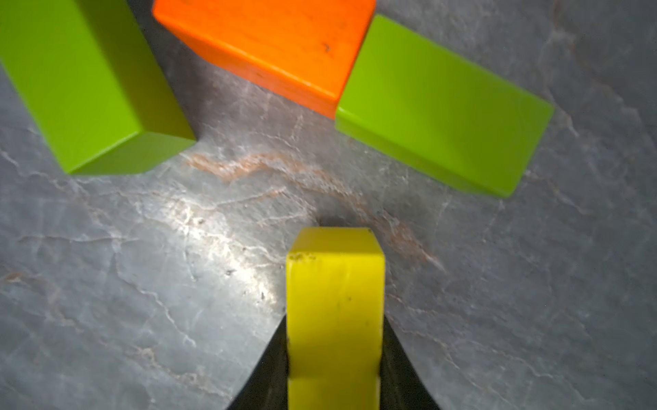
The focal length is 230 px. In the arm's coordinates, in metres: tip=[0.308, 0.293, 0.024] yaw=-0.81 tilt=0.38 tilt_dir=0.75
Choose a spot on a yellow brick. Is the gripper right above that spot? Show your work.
Yellow brick: at (336, 284)
Spot straight below the gripper: (330, 331)
Gap right in the image ≈ 0.001 m
Gap up in the image ≈ 0.030 m
Image right, in the arm's axes = (cos(yaw), sin(yaw)) = (cos(-0.81), sin(-0.81)) = (0.689, -0.724)
Image up, in the arm's axes = (-sin(yaw), cos(yaw)) = (0.724, 0.689)
Move = gap right × image right + gap up × image up = 0.001 × (0.689, -0.724) + 0.030 × (0.724, 0.689) = (0.022, 0.020) m
Goal = tip + move = (0.308, 0.293) + (0.022, 0.020) = (0.330, 0.313) m
Distance to move = √(0.022² + 0.020²) = 0.030 m
Lined up (within 0.02 m)? 0.030 ≥ 0.02, so no
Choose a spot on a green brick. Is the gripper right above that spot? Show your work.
Green brick: at (440, 106)
Spot straight below the gripper: (330, 331)
Gap right in the image ≈ 0.032 m
Gap up in the image ≈ 0.079 m
Image right, in the arm's axes = (cos(yaw), sin(yaw)) = (cos(-0.81), sin(-0.81)) = (0.689, -0.724)
Image up, in the arm's axes = (-sin(yaw), cos(yaw)) = (0.724, 0.689)
Move = gap right × image right + gap up × image up = 0.032 × (0.689, -0.724) + 0.079 × (0.724, 0.689) = (0.079, 0.031) m
Goal = tip + move = (0.308, 0.293) + (0.079, 0.031) = (0.387, 0.324) m
Distance to move = √(0.079² + 0.031²) = 0.085 m
Lined up (within 0.02 m)? 0.085 ≥ 0.02, so no
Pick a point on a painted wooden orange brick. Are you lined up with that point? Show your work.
Painted wooden orange brick: at (270, 46)
Spot straight below the gripper: (330, 331)
Gap right in the image ≈ -0.018 m
Gap up in the image ≈ 0.094 m
Image right, in the arm's axes = (cos(yaw), sin(yaw)) = (cos(-0.81), sin(-0.81)) = (0.689, -0.724)
Image up, in the arm's axes = (-sin(yaw), cos(yaw)) = (0.724, 0.689)
Move = gap right × image right + gap up × image up = -0.018 × (0.689, -0.724) + 0.094 × (0.724, 0.689) = (0.056, 0.078) m
Goal = tip + move = (0.308, 0.293) + (0.056, 0.078) = (0.364, 0.371) m
Distance to move = √(0.056² + 0.078²) = 0.096 m
Lined up (within 0.02 m)? 0.096 ≥ 0.02, so no
